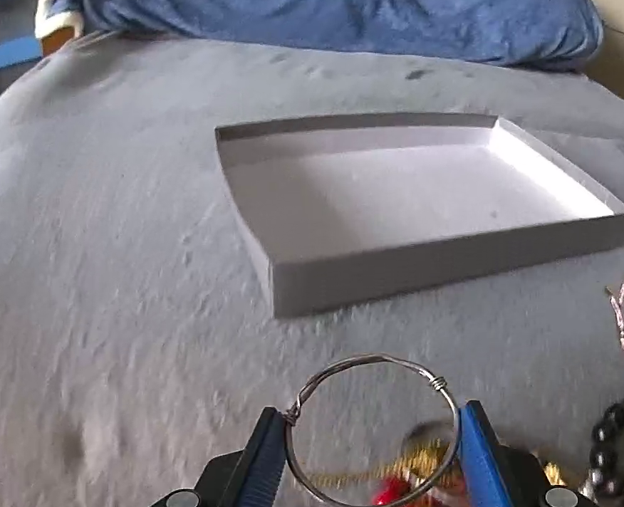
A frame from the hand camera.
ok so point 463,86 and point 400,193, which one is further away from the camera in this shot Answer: point 463,86
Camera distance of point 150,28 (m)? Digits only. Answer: 0.824
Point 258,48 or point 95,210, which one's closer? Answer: point 95,210
